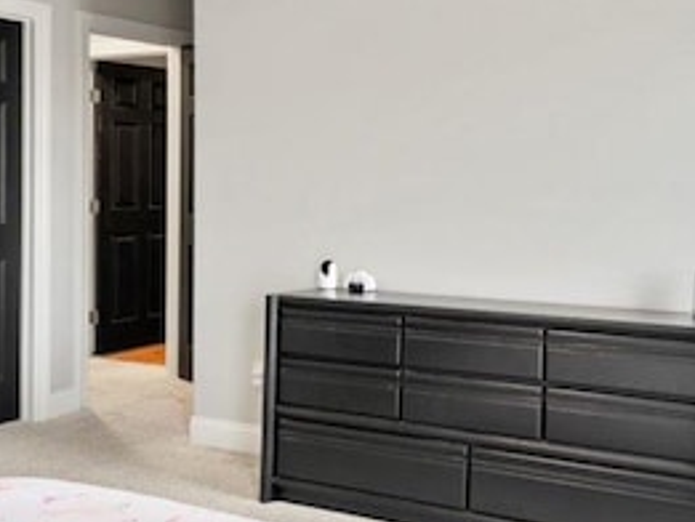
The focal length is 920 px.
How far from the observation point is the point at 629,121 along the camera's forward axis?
3.38 m

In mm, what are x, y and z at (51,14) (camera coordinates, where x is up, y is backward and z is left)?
(1318, -4956, 1562)

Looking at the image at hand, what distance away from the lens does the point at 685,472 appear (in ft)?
9.74

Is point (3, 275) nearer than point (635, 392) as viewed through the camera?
No

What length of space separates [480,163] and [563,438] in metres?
1.16

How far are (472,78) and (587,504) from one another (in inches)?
66.5

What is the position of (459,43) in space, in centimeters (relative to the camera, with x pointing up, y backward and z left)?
(90, -373, -47)

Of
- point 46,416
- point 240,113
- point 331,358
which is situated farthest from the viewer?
point 46,416

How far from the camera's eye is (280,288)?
14.1 feet

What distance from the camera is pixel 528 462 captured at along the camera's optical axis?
3.26 metres

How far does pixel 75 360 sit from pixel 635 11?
3560 mm

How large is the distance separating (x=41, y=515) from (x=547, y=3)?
259cm

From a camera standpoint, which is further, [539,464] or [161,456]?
[161,456]

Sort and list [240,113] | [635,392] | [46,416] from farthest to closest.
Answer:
[46,416] → [240,113] → [635,392]

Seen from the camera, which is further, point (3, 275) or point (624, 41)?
point (3, 275)

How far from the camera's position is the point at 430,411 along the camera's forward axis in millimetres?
3467

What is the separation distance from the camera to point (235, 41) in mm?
4332

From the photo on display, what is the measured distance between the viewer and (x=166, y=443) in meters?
4.66

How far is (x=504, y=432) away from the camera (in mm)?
3316

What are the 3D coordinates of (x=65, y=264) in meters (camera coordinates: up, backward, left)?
(-0.01, -5.20, 1.52)

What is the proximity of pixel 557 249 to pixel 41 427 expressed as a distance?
2.90 metres

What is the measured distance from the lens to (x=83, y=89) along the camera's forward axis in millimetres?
5198

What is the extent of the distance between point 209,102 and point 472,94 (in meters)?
1.37
